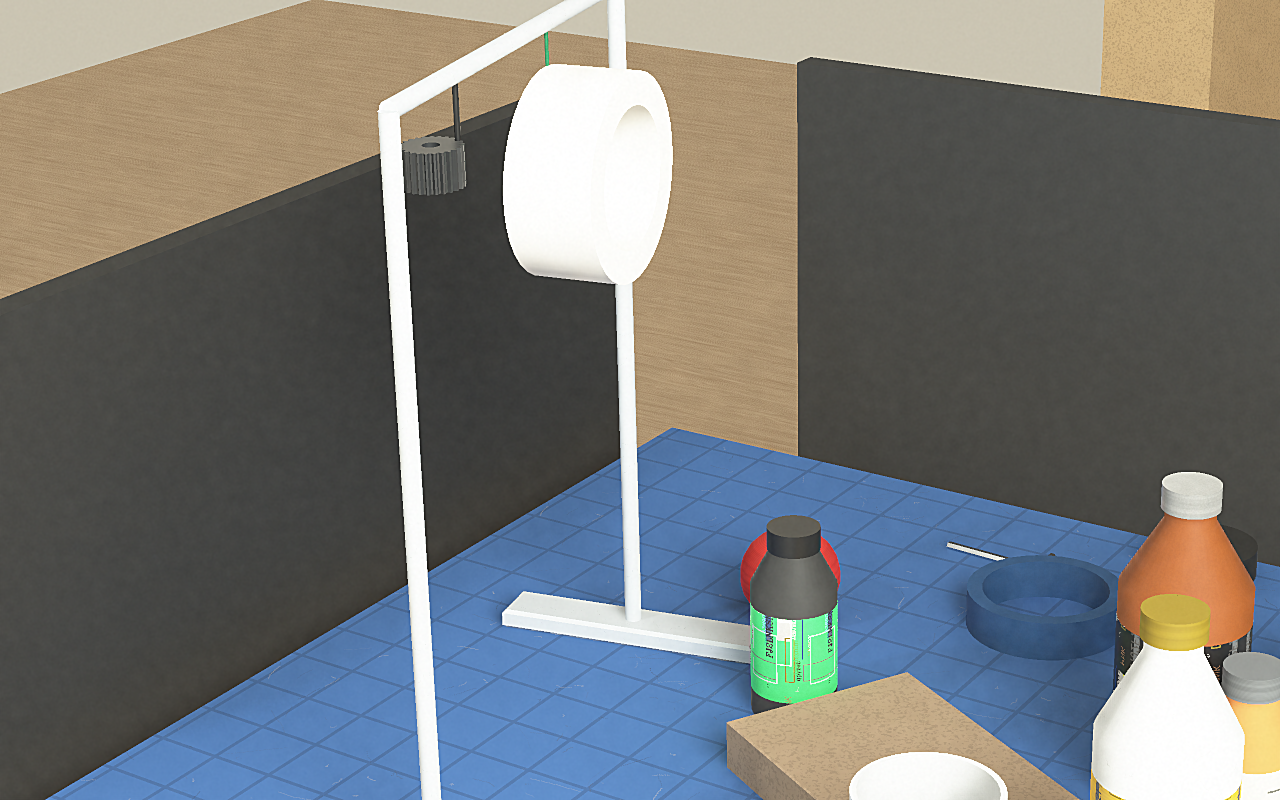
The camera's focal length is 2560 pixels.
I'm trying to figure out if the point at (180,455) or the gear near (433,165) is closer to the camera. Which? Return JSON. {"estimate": "gear near (433,165)"}
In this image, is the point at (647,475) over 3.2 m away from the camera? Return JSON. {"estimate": false}
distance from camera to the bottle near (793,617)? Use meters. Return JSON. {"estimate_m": 1.41}
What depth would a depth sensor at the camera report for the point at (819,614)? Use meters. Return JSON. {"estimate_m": 1.41}
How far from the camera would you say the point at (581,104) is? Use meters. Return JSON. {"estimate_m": 1.29}
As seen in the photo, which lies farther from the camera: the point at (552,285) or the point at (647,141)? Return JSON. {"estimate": "point at (552,285)"}
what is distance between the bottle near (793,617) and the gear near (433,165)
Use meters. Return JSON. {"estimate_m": 0.35}
